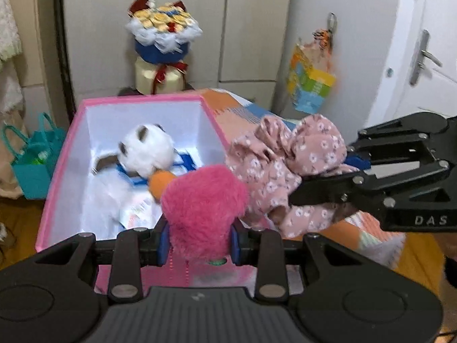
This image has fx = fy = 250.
**Question:** A graduated filter darkens the photo progressively toward its bottom edge. Which of the fluffy pink pompom or the white plush toy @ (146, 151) gets darkened more?
**Answer:** the fluffy pink pompom

**Question:** If a depth image from this camera shows near things brighter, would the white plush toy appear brighter than the fluffy pink pompom?
**Answer:** no

**Question:** In top-left-origin pixel coordinates, would checking whether the y of the fluffy pink pompom exceeds the y of the white plush toy return true?
**Answer:** yes

**Question:** With view-space z negative in front of the camera, would the fluffy pink pompom or the white plush toy have a z of smaller magnitude? Answer the fluffy pink pompom or the white plush toy.
**Answer:** the fluffy pink pompom

